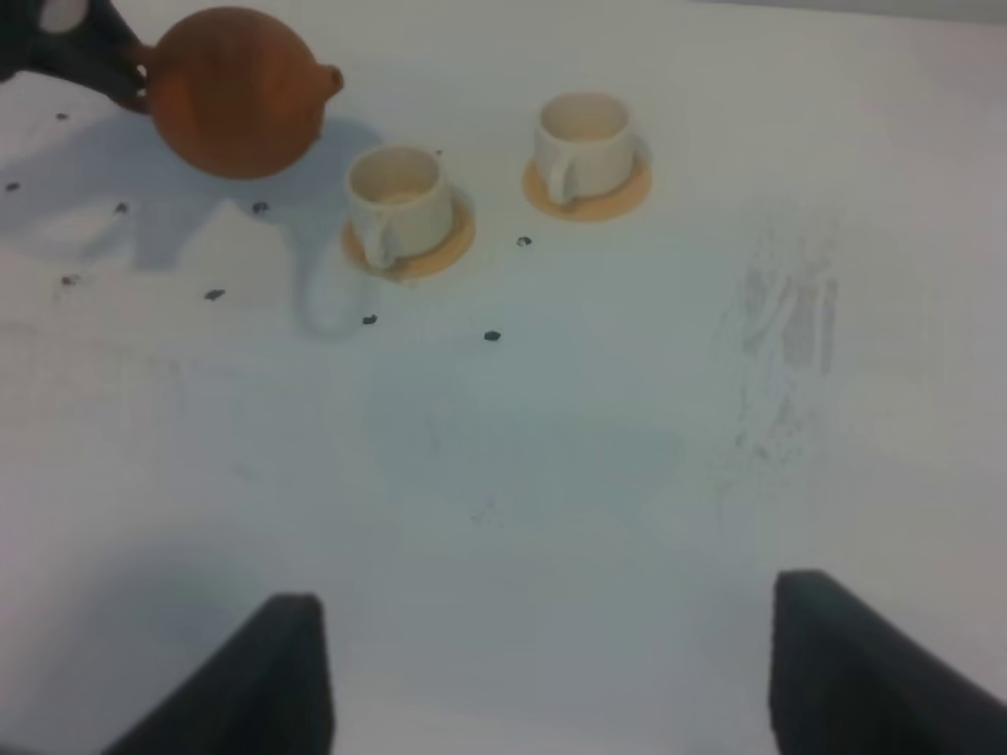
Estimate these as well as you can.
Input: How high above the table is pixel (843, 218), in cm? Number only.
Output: 0.0
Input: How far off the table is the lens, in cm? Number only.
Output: 34.6
